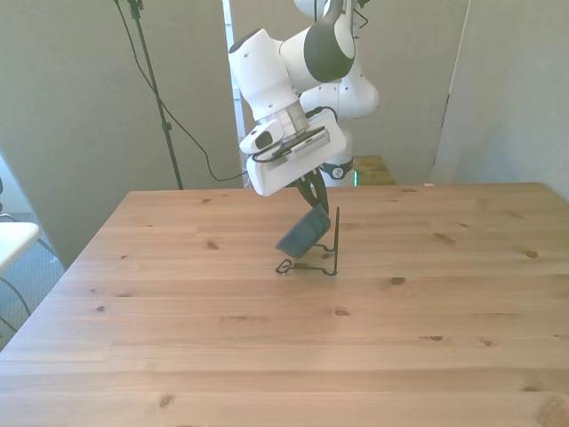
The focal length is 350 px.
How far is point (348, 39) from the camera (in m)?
0.578
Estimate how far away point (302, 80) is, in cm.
61.8
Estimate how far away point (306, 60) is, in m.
0.585
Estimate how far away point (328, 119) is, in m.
0.656
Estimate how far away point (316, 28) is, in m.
0.564
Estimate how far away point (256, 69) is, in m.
0.565
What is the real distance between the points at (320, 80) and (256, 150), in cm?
16.7
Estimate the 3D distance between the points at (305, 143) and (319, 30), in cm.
18.6
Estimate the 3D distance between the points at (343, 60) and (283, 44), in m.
0.125
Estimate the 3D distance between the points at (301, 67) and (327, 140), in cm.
14.0
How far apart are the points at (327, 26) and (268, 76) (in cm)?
12.2
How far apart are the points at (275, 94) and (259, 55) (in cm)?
6.4
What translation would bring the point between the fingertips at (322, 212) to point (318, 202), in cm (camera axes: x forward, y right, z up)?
-2.0, -0.9, 1.9
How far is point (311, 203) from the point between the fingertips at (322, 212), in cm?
3.2
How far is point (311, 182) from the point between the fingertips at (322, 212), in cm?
6.8
